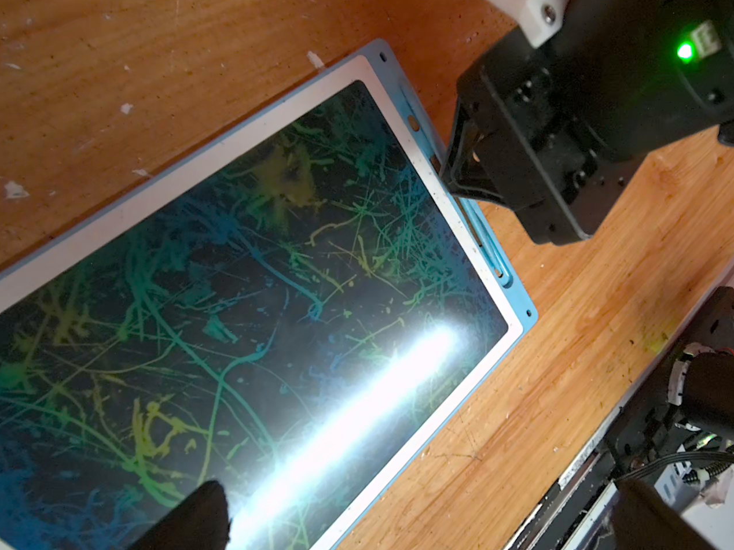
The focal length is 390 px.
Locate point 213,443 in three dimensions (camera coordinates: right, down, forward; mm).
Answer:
(-71, 75, 195)

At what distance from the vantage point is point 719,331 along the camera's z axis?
325 mm

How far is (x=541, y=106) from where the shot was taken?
13.3 cm

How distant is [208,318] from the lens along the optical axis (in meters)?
0.192

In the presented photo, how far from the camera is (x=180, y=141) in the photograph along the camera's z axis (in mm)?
189

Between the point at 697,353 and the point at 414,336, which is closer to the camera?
the point at 414,336

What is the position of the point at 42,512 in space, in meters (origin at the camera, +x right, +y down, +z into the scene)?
(-0.129, 0.090, 0.175)

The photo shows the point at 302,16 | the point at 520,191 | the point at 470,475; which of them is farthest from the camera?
the point at 470,475

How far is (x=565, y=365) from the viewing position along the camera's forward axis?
0.885 ft

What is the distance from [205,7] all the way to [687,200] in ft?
1.242

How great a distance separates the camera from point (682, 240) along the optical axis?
1.013 feet

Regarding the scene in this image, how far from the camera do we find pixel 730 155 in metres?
0.328

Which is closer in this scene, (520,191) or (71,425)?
(520,191)

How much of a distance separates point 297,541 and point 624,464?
258mm

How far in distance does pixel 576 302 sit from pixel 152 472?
27.2 centimetres

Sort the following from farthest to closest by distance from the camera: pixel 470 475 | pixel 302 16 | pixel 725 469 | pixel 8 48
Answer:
1. pixel 725 469
2. pixel 470 475
3. pixel 302 16
4. pixel 8 48

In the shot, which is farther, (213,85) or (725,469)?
(725,469)

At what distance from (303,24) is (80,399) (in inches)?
7.45

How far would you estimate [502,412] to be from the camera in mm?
253

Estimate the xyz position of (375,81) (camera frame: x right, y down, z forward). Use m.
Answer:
(0.007, -0.098, 0.214)

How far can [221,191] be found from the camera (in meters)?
0.192

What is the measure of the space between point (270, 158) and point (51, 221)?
0.294ft

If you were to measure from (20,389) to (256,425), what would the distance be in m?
0.090
